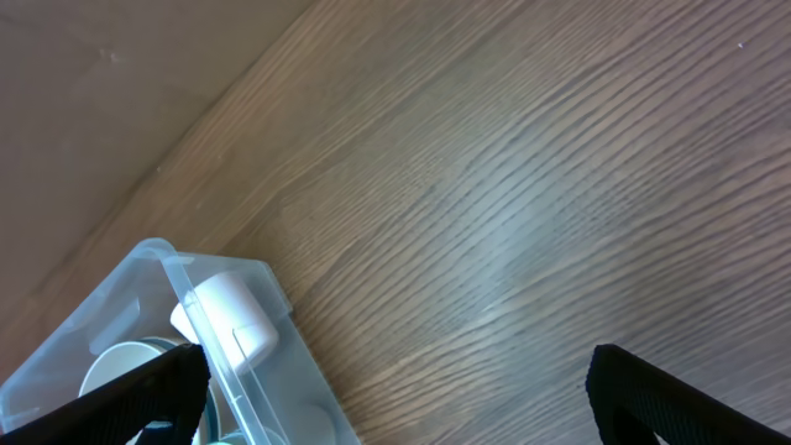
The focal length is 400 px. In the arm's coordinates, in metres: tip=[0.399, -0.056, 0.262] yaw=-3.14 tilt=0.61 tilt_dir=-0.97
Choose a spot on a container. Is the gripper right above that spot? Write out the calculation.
Container: at (150, 267)
Going straight down, the gripper lands at: (508, 280)
Offset right in the image ≈ -0.293 m
Offset up in the image ≈ 0.009 m
Image right, in the arm's axes = (cos(yaw), sin(yaw)) = (cos(-3.14), sin(-3.14)) = (-1.000, -0.002)
Image up, in the arm's axes = (-sin(yaw), cos(yaw)) = (0.002, -1.000)
Move = offset right · image right + offset up · image up = -0.293 · (-1.000, -0.002) + 0.009 · (0.002, -1.000) = (0.293, -0.008) m
New position = tip + move = (0.399, -0.056) + (0.293, -0.008) = (0.692, -0.064) m
Length of the move = √(0.293² + (-0.008)²) = 0.293 m
Lined up (within 0.02 m)? 0.293 ≥ 0.02, so no
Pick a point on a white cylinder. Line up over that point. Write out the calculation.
White cylinder: at (229, 314)
Going straight down, the gripper lands at: (508, 280)
Offset right in the image ≈ -0.240 m
Offset up in the image ≈ -0.035 m
Image right, in the arm's axes = (cos(yaw), sin(yaw)) = (cos(-3.14), sin(-3.14)) = (-1.000, -0.002)
Image up, in the arm's axes = (-sin(yaw), cos(yaw)) = (0.002, -1.000)
Move = offset right · image right + offset up · image up = -0.240 · (-1.000, -0.002) + (-0.035) · (0.002, -1.000) = (0.240, 0.035) m
New position = tip + move = (0.399, -0.056) + (0.240, 0.035) = (0.639, -0.021) m
Length of the move = √(0.240² + 0.035²) = 0.243 m
Lined up to begin with (within 0.02 m)? 0.243 ≥ 0.02, so no
